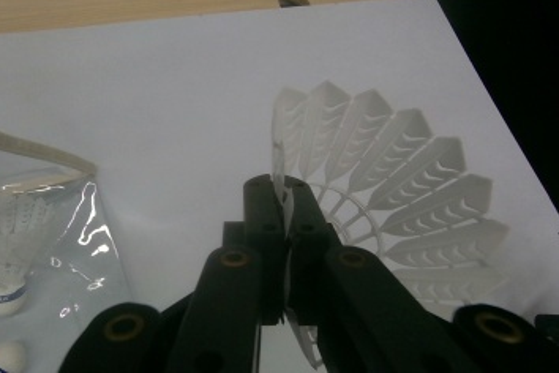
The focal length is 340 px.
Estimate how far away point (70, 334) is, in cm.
25.8
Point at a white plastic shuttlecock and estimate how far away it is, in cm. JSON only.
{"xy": [403, 203], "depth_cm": 16.1}
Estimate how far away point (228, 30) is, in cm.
38.3
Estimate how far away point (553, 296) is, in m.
0.44
